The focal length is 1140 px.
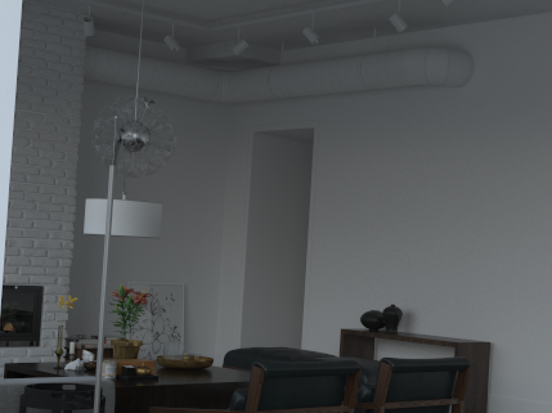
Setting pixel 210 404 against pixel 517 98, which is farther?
pixel 517 98

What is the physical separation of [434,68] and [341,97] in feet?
5.01

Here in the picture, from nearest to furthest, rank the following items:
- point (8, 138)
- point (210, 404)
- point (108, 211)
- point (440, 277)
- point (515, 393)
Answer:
point (8, 138) < point (108, 211) < point (210, 404) < point (515, 393) < point (440, 277)

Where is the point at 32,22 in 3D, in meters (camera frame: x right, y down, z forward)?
(-2.01, -1.54, 9.92)

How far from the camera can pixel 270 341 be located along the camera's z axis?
11.7 metres

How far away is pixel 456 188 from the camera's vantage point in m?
9.37

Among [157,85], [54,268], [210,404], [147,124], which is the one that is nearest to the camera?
[210,404]

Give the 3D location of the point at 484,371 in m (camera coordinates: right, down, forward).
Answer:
(1.63, 1.30, 8.84)

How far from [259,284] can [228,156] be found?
137 centimetres

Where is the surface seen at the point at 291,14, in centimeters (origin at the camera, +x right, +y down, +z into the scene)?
(13, -155, 931)

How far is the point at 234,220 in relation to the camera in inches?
461

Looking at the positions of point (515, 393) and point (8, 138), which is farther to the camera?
point (515, 393)

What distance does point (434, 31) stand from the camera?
31.8 feet

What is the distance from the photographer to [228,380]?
7.27 metres

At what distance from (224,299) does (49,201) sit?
2.43 metres

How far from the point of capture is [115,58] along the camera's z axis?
10548 millimetres

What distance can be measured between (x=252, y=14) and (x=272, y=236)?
109 inches

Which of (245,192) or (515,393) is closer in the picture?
(515,393)

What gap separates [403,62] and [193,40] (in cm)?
259

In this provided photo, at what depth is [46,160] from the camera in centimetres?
1001

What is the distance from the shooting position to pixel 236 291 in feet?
38.1

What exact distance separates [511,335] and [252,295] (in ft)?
11.5

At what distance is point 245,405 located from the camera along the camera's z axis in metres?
5.56
